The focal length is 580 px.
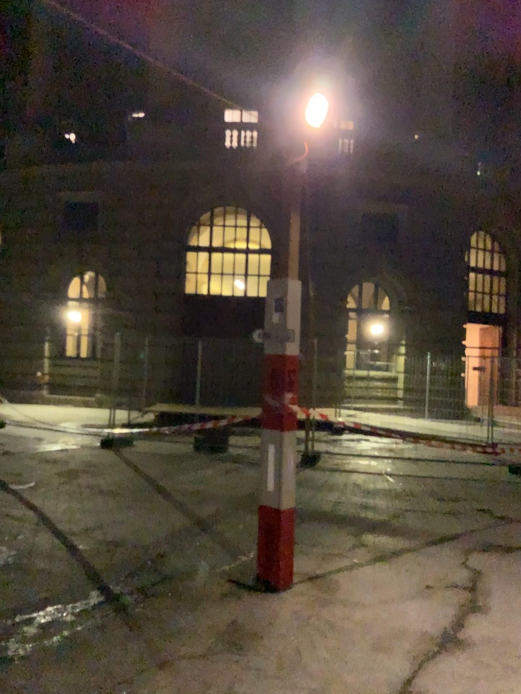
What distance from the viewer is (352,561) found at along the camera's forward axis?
14.4ft

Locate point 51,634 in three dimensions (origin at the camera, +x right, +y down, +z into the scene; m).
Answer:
(-1.04, 1.47, 2.91)

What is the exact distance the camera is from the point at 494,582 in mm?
4051

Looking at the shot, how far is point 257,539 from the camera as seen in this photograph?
3.82 meters

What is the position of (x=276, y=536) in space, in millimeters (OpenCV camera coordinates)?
(112, 1276, 3758)

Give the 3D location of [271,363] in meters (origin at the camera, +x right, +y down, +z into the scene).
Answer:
(0.08, 0.16, 3.79)

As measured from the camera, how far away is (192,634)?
3.01m

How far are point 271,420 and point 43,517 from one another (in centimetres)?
235

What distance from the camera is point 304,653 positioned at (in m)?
2.87

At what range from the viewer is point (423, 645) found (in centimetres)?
303

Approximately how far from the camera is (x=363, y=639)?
3049mm

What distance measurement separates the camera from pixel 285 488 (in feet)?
12.6

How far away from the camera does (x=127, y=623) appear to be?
309cm

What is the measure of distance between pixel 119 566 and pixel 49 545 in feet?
2.18
